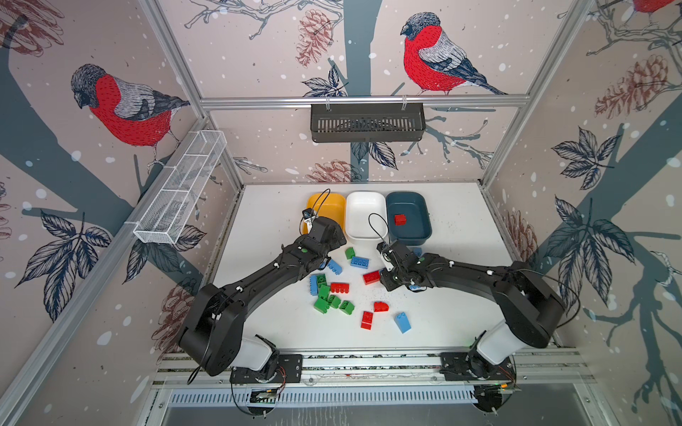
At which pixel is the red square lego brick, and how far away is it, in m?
(400, 219), 1.063 m
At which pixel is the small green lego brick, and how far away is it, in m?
(350, 252), 0.973 m
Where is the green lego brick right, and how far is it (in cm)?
(346, 306), 84.3 cm
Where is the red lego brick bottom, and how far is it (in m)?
(366, 322), 0.822 m
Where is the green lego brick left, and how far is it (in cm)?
(322, 306), 84.9 cm
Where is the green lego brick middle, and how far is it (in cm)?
(334, 301), 85.2 cm
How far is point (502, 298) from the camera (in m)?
0.451
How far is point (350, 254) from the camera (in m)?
0.971
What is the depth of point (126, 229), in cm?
62.8
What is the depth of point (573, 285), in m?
0.776
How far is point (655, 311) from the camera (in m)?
0.564
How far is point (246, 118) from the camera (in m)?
1.029
